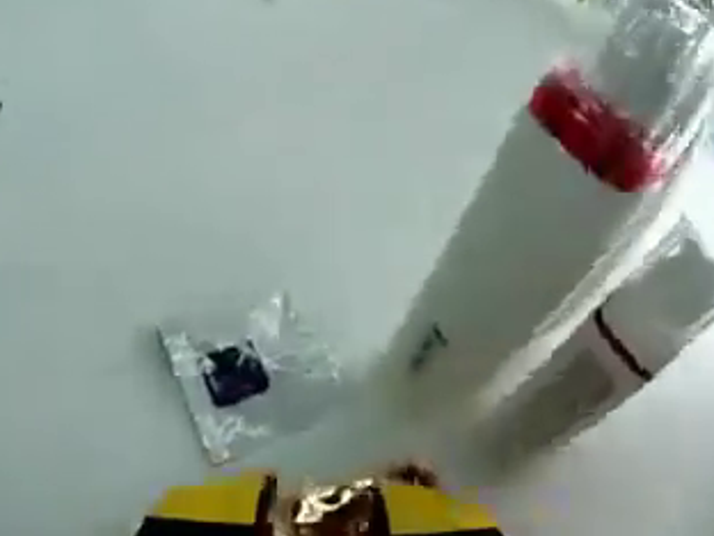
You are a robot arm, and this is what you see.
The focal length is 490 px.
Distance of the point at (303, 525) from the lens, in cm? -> 13.2 centimeters or so.
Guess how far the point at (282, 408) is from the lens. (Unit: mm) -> Approximately 171 millimeters.
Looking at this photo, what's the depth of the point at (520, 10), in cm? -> Estimated at 79.0 centimeters.
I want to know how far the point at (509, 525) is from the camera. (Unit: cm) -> The camera is 16.0 centimeters from the point at (509, 525).
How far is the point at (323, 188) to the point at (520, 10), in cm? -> It comes to 76.7 centimeters.
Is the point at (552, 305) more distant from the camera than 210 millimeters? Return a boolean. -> false
